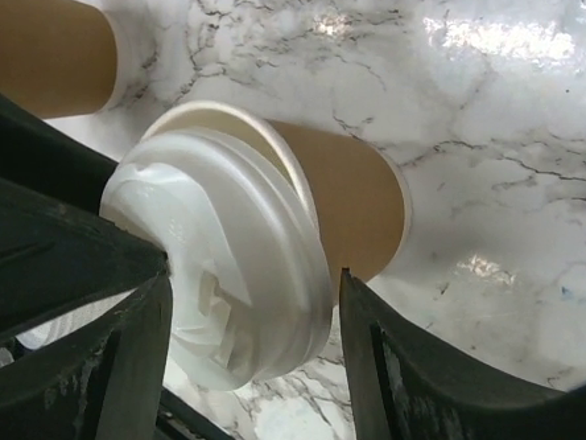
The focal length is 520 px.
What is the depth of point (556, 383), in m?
0.194
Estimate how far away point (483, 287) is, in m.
0.205
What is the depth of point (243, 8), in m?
0.257
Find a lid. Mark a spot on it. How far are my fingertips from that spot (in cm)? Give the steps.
Where the fingertips would meet: at (254, 287), depth ≈ 14.9 cm
Lid: at (190, 189), depth ≈ 14.2 cm
Forward = object depth − fingertip depth = 14.2 − 14.9 = -0.7 cm
Right of the fingertips ≈ -1.7 cm
Down from the fingertips ≈ -2.7 cm
Total distance = √(forward² + right² + down²) = √((-0.7)² + (-1.7)² + (-2.7)²) = 3.3 cm
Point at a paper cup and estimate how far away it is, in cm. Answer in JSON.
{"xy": [353, 192], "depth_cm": 18.2}
